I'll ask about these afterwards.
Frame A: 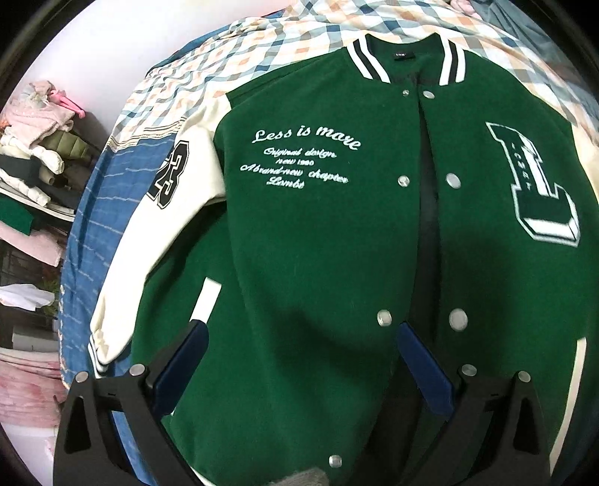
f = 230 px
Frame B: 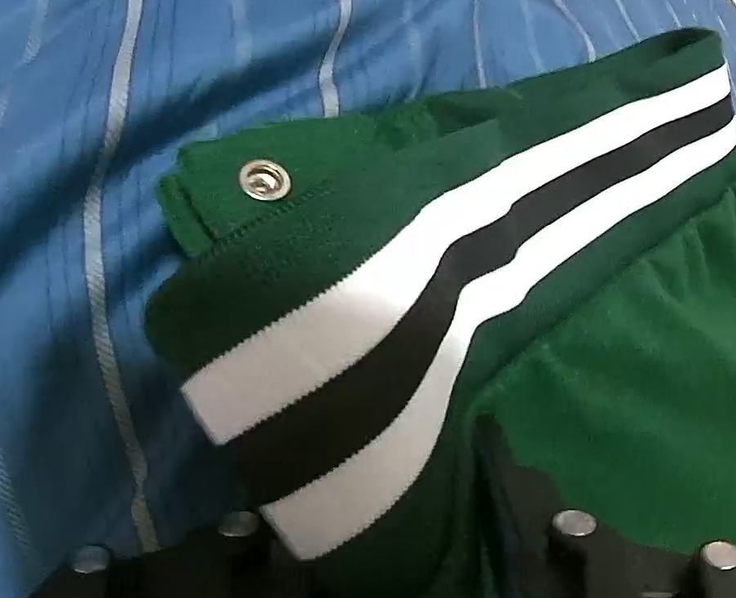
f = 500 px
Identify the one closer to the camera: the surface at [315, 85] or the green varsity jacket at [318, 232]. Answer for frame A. the green varsity jacket at [318, 232]
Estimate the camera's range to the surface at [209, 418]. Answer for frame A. 16.1 cm
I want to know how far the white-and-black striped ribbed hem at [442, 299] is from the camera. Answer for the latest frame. 10.2 cm
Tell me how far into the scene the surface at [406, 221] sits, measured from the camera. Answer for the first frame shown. 16.2 cm
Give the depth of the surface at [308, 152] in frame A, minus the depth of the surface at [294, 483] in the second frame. 13.0 cm
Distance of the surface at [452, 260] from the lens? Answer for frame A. 14.2 cm
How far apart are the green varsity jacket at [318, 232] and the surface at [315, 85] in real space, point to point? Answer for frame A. 20.5 cm
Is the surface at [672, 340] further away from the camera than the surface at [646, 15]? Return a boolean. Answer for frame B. false
